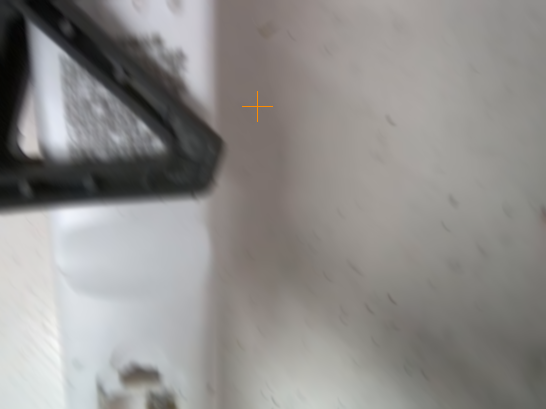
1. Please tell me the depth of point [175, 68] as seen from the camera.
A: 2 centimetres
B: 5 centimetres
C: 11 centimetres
C
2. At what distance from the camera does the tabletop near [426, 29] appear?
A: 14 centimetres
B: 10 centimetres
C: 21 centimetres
C
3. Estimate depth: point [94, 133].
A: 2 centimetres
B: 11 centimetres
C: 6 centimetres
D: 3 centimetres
B
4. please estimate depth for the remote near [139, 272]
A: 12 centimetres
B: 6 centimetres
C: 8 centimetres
A
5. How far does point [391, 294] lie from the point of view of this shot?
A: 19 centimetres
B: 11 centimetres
A
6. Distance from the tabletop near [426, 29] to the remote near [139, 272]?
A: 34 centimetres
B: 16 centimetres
B
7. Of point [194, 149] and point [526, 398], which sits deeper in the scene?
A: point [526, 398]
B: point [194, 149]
A
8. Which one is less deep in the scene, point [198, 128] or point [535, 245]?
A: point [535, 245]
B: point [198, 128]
B
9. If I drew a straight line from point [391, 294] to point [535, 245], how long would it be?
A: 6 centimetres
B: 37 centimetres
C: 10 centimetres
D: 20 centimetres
A
